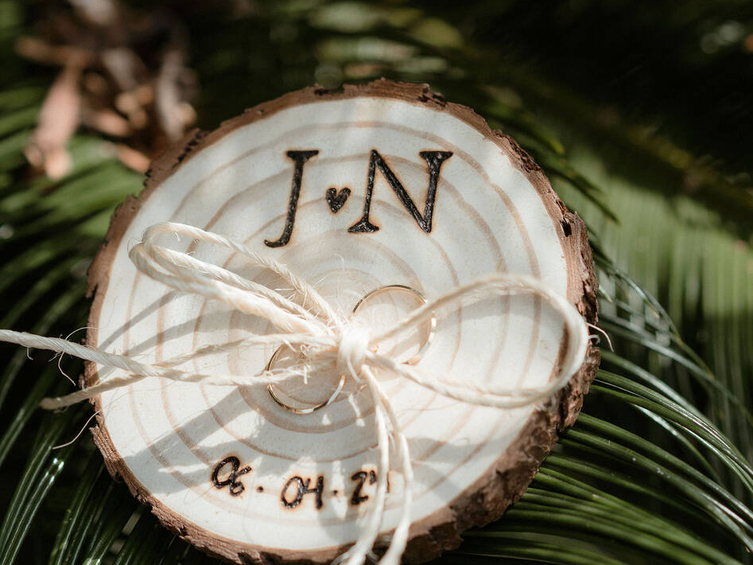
Operator: What's the depth to the wood slice, in mm? Leave out the unit.
Robot: 249
Operator: Tell me the width of the wood slice in the real world. Answer in mm. Leave out the unit.
Robot: 110
